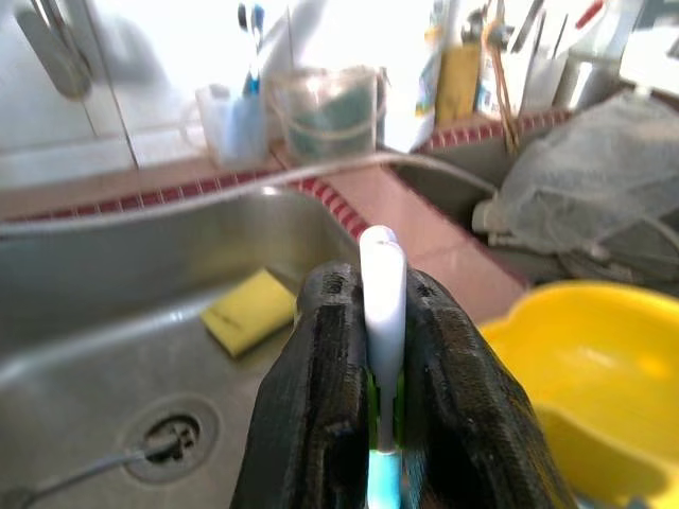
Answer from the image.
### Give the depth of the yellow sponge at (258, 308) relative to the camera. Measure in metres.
0.475

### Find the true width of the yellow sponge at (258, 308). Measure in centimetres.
9.2

